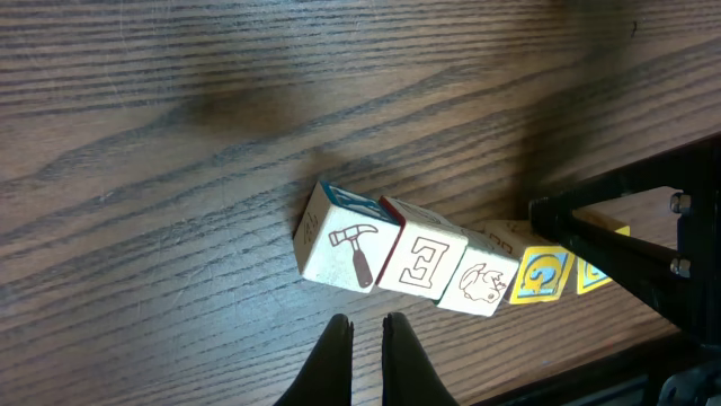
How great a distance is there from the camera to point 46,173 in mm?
125

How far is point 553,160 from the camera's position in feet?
0.60

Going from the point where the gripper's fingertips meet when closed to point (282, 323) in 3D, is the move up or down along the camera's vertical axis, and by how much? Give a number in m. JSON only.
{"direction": "down", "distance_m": 0.022}

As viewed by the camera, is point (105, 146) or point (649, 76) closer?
point (105, 146)

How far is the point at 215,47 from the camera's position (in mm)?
125

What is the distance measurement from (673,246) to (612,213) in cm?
6.7

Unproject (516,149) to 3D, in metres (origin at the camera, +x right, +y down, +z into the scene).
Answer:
(0.074, -0.026, 0.174)

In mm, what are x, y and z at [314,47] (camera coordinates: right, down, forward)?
(-17, -57, 134)

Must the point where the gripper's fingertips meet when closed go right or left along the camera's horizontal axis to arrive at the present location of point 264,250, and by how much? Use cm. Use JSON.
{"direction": "left", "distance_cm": 4.1}

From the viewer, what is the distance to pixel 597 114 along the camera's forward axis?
179mm

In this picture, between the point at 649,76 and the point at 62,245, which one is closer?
the point at 62,245

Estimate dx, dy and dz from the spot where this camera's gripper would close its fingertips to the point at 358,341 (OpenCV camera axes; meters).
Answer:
(0.000, 0.037, 0.094)

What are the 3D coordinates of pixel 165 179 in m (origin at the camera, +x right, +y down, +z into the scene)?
(-0.073, -0.009, 0.136)

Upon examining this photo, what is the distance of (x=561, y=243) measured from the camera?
0.529 feet

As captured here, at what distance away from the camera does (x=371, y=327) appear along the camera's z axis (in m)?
0.19

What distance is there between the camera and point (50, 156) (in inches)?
4.85

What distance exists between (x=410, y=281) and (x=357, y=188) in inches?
1.76

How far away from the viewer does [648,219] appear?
21.7 cm

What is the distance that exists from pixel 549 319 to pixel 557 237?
8.8 centimetres

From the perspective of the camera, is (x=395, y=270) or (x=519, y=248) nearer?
(x=395, y=270)

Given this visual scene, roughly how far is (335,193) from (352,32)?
0.198 feet

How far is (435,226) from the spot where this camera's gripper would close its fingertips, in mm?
62

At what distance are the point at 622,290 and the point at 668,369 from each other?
74 millimetres

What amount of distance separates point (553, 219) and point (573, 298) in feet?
0.30

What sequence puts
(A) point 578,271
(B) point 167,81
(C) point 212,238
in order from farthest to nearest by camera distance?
(A) point 578,271, (C) point 212,238, (B) point 167,81

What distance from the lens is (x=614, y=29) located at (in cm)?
16.5

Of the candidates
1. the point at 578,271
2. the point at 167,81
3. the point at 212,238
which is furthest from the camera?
the point at 578,271
